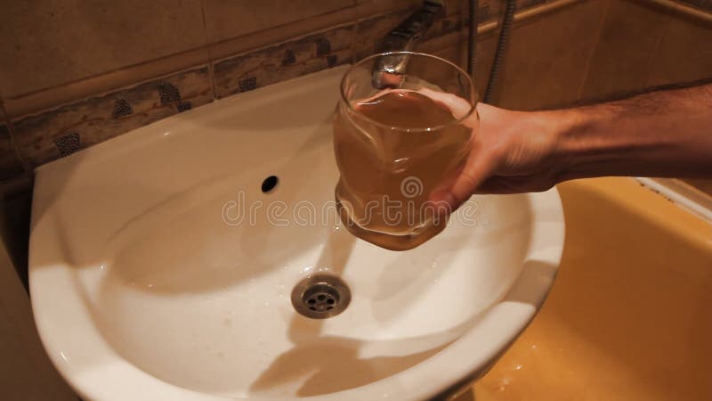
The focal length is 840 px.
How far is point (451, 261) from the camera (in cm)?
89.9
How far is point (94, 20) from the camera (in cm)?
77.9
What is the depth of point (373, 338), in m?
0.86
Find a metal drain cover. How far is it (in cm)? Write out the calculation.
Location: (320, 297)
Edges: (292, 298), (350, 294)
Size in pixels = sqrt((350 - 292)^2 + (298 - 294)^2) = 58 px
Actual size ≈ 6.3 cm
Distance = focal length * actual size / size in pixels = 840 * 6.3 / 58 = 91.2 cm
